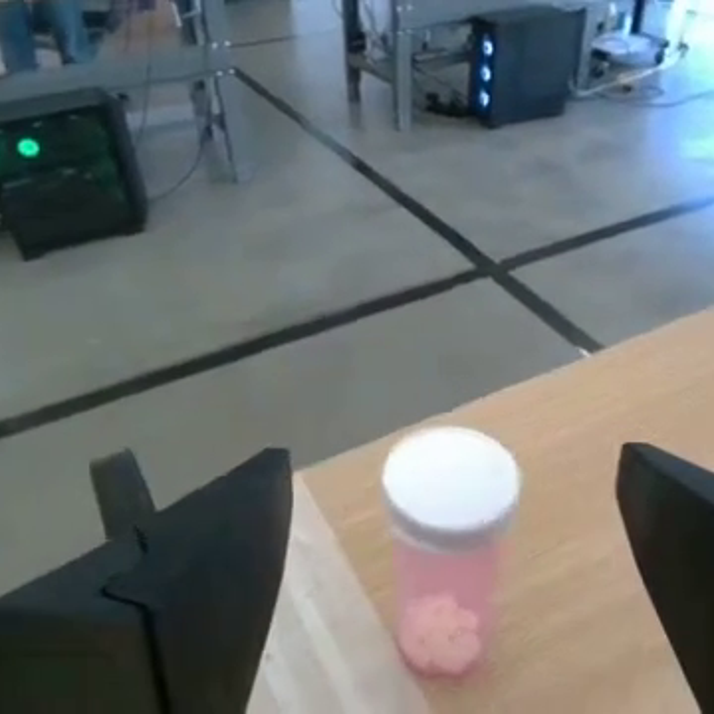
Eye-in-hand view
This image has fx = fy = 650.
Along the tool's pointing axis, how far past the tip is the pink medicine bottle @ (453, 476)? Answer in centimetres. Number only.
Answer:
1.2
